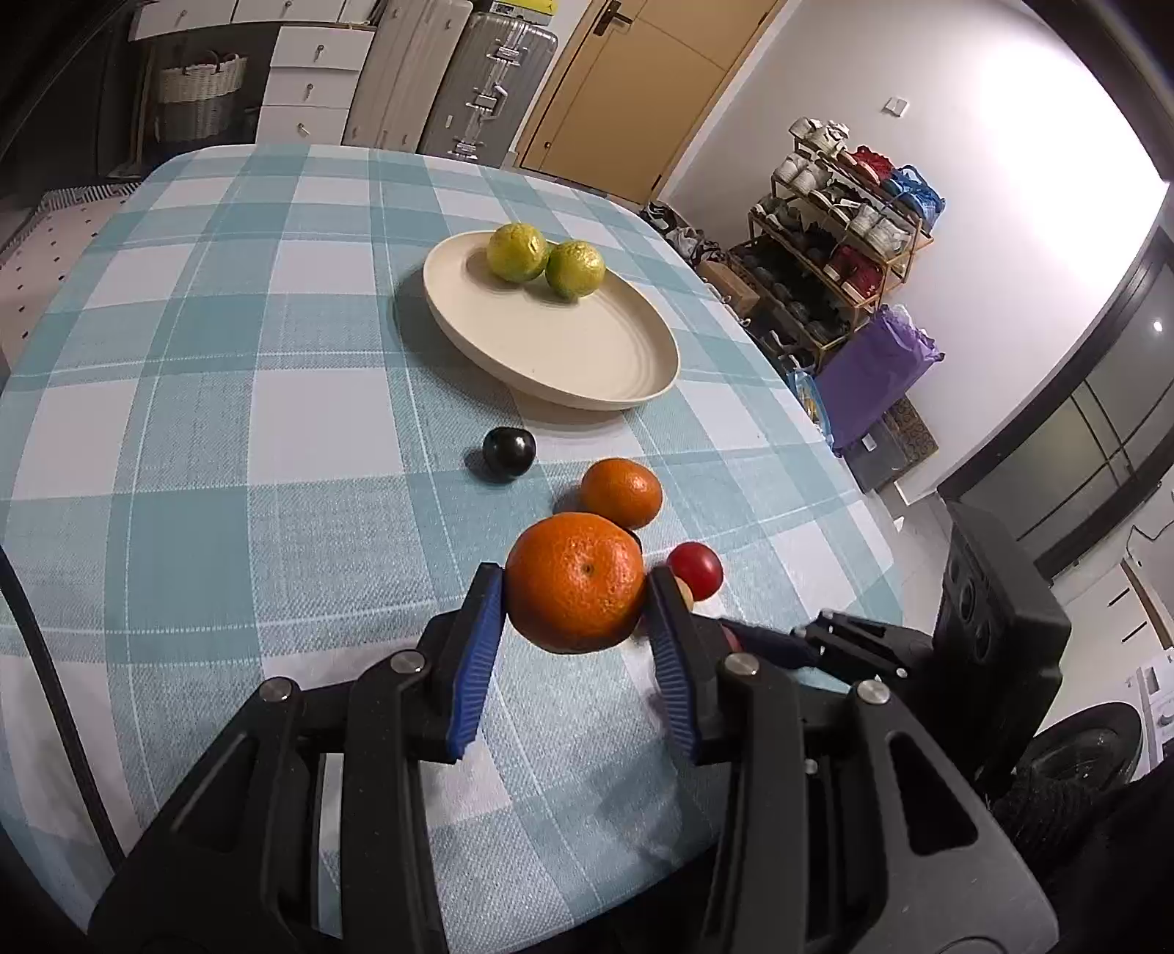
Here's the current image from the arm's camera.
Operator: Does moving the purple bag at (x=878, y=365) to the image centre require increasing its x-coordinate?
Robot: no
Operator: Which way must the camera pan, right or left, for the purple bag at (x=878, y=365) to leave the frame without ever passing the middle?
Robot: left
